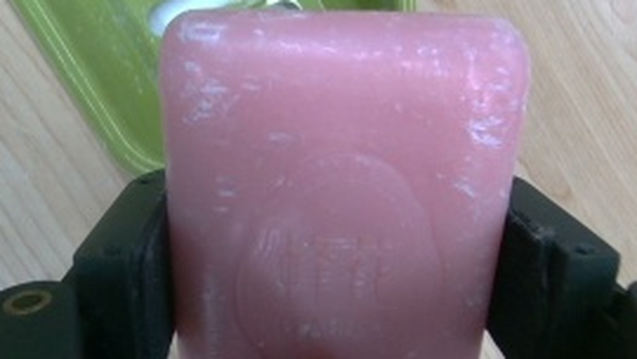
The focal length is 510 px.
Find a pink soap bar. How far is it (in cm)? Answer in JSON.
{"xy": [340, 114], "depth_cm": 6.2}
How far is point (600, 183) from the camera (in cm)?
18.6
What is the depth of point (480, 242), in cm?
6.9
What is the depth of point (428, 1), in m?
0.177
